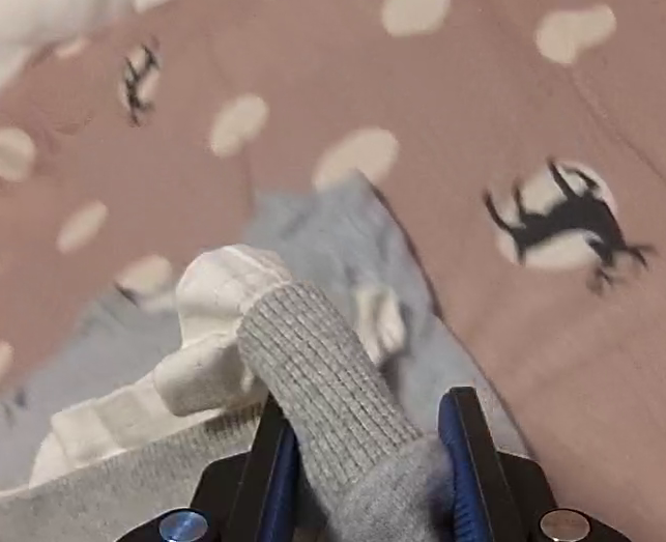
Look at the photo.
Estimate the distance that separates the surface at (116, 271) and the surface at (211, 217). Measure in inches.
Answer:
4.0 inches
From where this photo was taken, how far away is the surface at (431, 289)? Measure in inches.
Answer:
12.7 inches
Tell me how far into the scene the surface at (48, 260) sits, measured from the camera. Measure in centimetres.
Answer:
60.7 centimetres
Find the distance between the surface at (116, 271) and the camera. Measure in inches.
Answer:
20.5 inches
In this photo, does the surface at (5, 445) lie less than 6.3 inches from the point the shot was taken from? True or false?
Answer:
false
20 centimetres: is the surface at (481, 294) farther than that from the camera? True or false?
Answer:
true
